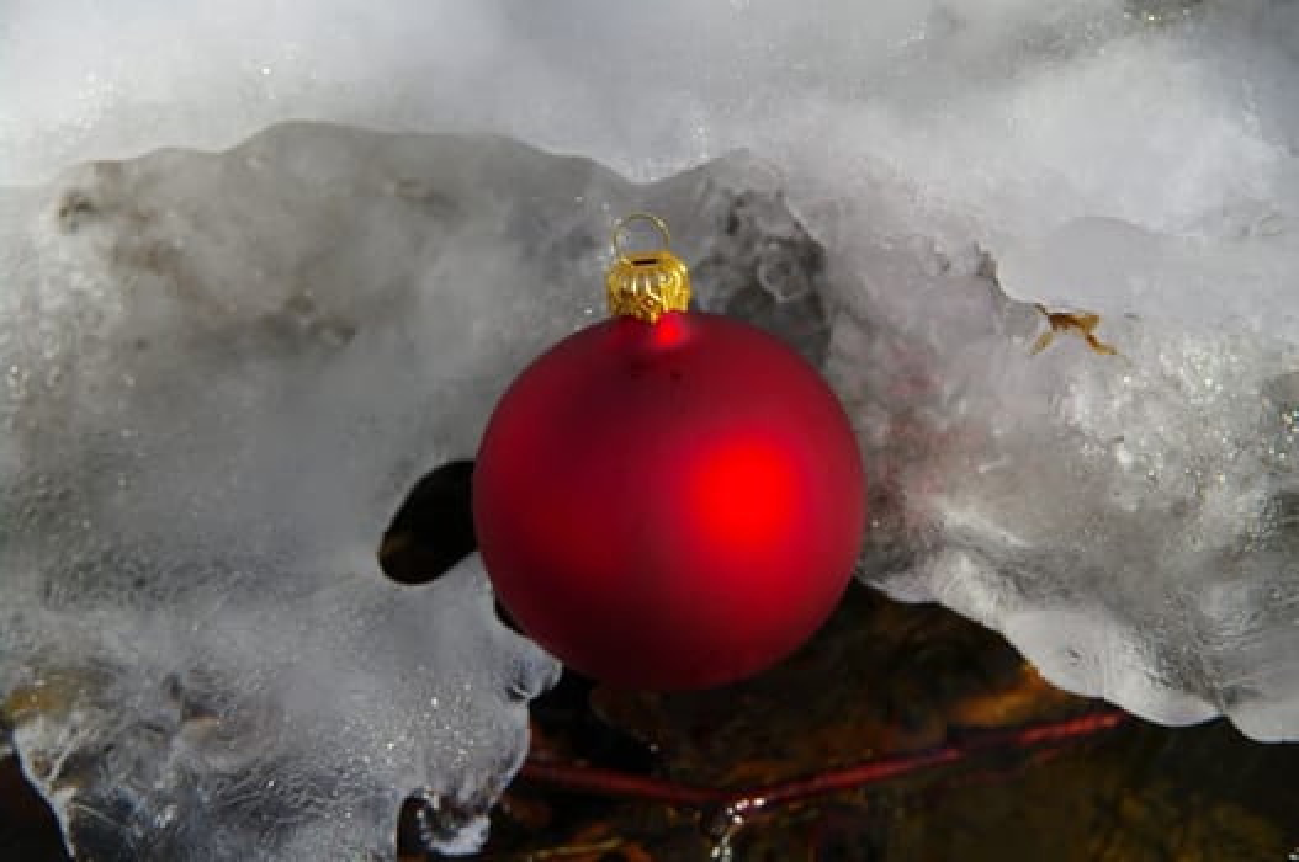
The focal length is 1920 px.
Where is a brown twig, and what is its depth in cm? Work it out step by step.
Pixel: (822, 779)
Edge pixels: (521, 779), (1122, 720)
Size in pixels = sqrt((1122 - 521)**2 + (779 - 720)**2) = 604 px
Actual size ~ 10.3 cm
Distance = focal length * actual size / size in pixels = 1920 * 10.3 / 604 = 32.7 cm
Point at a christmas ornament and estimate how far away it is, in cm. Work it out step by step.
Pixel: (666, 491)
Edge pixels: (627, 220), (696, 683)
Size in pixels = sqrt((696 - 627)**2 + (683 - 220)**2) = 468 px
Actual size ~ 7.1 cm
Distance = focal length * actual size / size in pixels = 1920 * 7.1 / 468 = 29.1 cm
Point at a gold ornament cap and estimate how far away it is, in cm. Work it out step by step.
Pixel: (647, 274)
Edge pixels: (637, 213), (654, 321)
Size in pixels = sqrt((654 - 637)**2 + (321 - 213)**2) = 109 px
Actual size ~ 1.7 cm
Distance = focal length * actual size / size in pixels = 1920 * 1.7 / 109 = 29.9 cm
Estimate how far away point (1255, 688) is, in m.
0.32
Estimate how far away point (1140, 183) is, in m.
0.31
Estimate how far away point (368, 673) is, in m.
0.33
